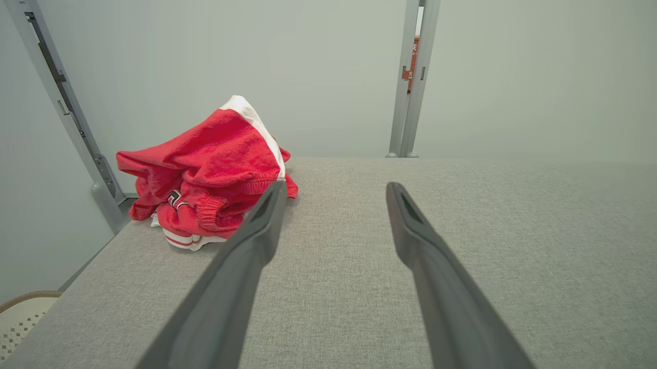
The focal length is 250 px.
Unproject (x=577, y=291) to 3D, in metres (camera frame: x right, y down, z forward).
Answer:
(0.245, 0.113, 0.233)

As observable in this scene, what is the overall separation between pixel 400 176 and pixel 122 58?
791 millimetres

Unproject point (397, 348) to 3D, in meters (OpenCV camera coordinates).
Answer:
(0.056, 0.139, 0.200)

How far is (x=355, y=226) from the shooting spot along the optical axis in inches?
12.27

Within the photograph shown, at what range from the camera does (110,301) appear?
0.240 m

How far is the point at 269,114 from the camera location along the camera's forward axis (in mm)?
737

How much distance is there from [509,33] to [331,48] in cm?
46.2

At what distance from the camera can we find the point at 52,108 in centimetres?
51.6

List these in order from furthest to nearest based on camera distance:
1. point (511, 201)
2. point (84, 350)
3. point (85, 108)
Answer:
1. point (85, 108)
2. point (511, 201)
3. point (84, 350)

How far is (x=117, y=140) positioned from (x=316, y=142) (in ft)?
2.083

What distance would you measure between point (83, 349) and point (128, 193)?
2.770 feet

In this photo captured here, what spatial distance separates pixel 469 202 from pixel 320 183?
22.0 centimetres

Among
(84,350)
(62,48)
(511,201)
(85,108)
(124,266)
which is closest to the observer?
(84,350)

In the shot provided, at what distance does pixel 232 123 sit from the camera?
0.966 feet

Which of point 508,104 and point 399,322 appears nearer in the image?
point 399,322

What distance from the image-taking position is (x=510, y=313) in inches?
8.60

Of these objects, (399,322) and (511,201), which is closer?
(399,322)

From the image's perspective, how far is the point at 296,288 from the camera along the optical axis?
24.3 cm

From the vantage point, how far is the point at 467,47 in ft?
2.116

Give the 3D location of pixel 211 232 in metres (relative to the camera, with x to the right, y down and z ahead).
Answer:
(-0.122, 0.059, 0.262)

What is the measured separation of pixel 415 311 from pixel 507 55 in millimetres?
739

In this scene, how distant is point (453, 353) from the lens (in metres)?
0.052

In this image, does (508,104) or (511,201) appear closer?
(511,201)
